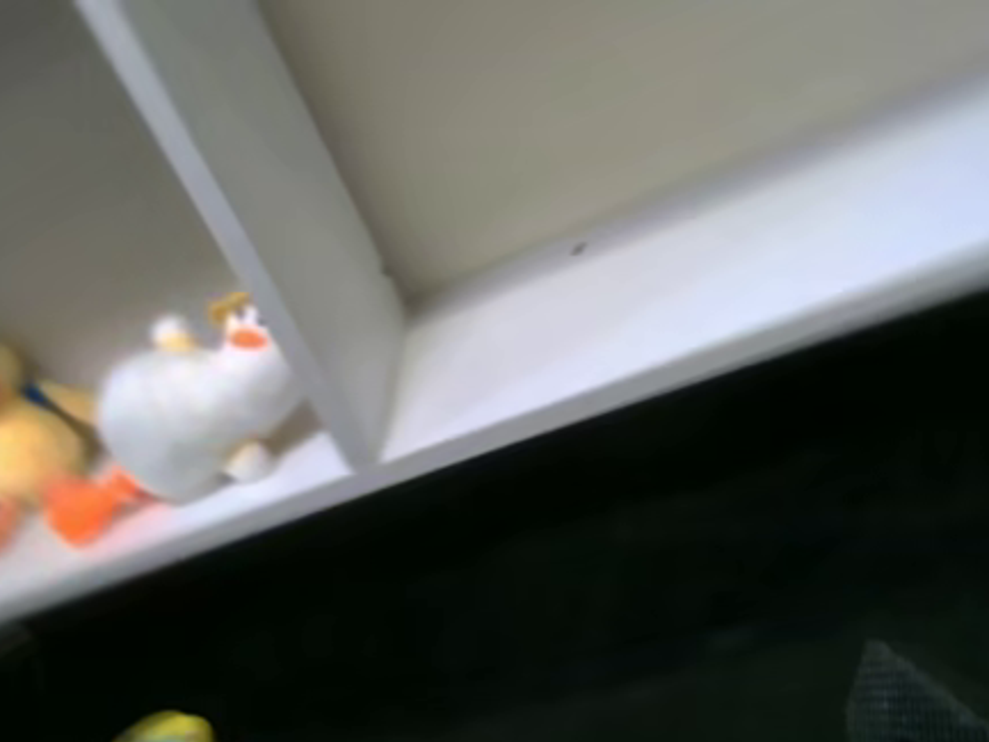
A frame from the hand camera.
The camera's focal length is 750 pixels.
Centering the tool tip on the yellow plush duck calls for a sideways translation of 24.7 centimetres to the left.
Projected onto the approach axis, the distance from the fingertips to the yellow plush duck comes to 31.8 centimetres.
